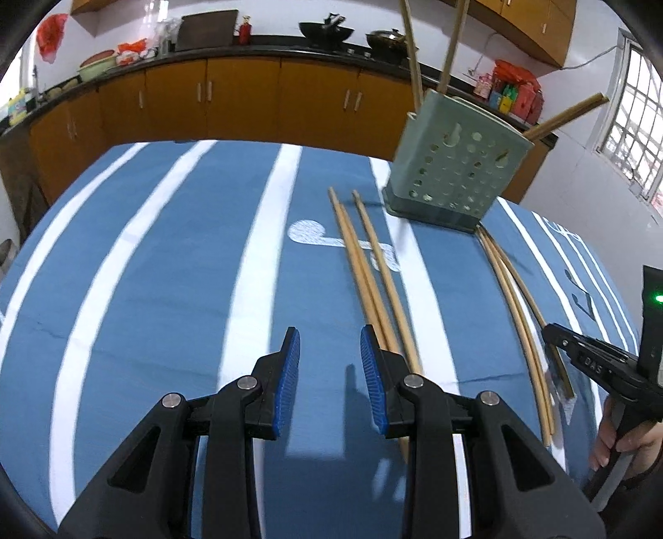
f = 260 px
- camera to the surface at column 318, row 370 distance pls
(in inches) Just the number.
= 5.9
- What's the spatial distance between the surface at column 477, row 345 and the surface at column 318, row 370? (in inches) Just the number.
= 5.3
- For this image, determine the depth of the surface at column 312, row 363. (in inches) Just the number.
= 6.0
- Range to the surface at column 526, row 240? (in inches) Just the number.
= 13.1
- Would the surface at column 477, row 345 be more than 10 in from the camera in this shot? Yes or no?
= no
